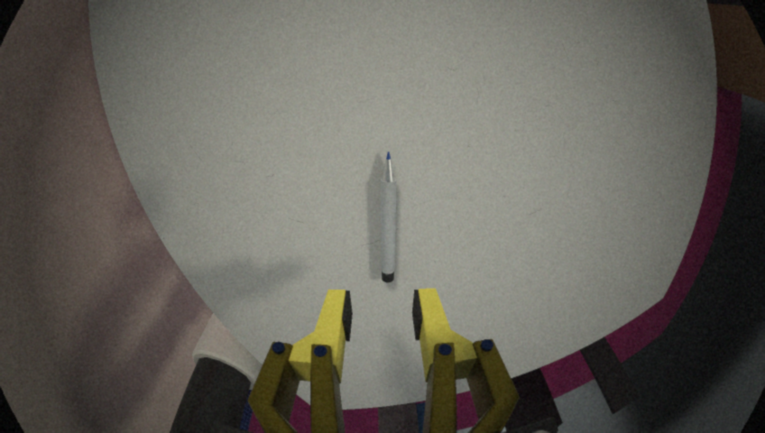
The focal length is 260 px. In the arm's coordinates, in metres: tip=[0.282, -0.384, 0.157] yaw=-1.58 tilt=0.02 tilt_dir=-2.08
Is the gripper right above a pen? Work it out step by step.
Pen: at (388, 220)
Going straight down, the gripper lands at: (379, 231)
Error right in the picture ≈ 0.005 m
Error up in the picture ≈ 0.013 m
Picture right, in the arm's axes = (cos(yaw), sin(yaw)) = (cos(-1.58), sin(-1.58)) = (-0.009, -1.000)
Picture up, in the arm's axes = (-sin(yaw), cos(yaw)) = (1.000, -0.009)
Move = error right × picture right + error up × picture up = 0.005 × (-0.009, -1.000) + 0.013 × (1.000, -0.009) = (0.013, -0.005) m
New position = tip + move = (0.282, -0.384) + (0.013, -0.005) = (0.295, -0.389) m
Length of the move = √(0.013² + (-0.005)²) = 0.014 m
Lined up (within 0.02 m)? 0.014 < 0.02, so yes
